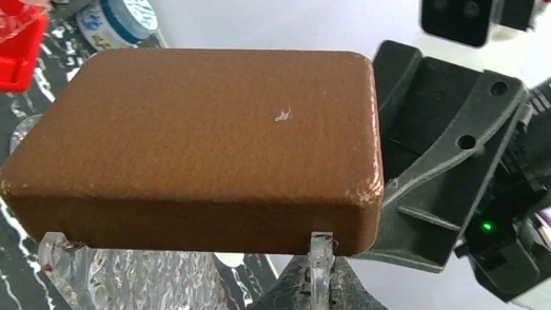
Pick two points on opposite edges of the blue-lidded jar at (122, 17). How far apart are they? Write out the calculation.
Actual span: about 8.7 cm
Opposite edges: (86, 39), (148, 2)
Apparent span = sqrt((148 - 86)^2 + (39 - 2)^2) = 72 px
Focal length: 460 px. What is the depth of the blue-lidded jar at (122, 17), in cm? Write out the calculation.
Distance = focal length * actual span / apparent span = 460 * 8.7 / 72 = 55.6 cm
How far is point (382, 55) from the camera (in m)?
0.245
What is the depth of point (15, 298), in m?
0.338
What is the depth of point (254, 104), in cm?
11.7
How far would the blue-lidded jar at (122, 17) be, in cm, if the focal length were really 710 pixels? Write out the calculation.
Distance = focal length * actual span / apparent span = 710 * 8.7 / 72 = 85.8 cm
